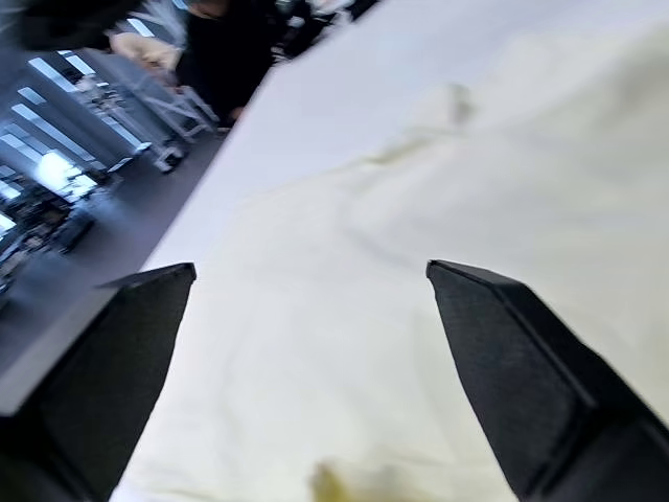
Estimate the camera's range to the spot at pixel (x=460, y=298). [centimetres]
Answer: 8.2
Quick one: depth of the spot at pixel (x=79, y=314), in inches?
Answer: 2.4
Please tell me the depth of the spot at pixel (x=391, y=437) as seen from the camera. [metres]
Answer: 0.162
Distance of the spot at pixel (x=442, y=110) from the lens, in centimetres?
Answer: 29.4
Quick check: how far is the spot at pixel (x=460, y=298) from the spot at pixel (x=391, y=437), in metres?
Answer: 0.114
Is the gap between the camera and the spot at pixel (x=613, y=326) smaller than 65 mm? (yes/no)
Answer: no
